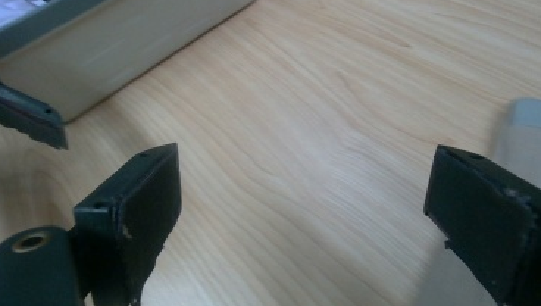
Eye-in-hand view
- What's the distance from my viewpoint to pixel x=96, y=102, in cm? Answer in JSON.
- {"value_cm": 27.4}
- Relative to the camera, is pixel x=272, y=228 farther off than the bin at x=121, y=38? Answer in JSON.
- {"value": false}
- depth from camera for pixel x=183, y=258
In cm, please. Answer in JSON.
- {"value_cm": 19.2}
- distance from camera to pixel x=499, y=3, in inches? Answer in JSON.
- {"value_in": 10.3}
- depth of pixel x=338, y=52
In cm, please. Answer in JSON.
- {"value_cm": 26.3}
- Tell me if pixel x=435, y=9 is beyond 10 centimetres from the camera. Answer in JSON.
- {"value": true}
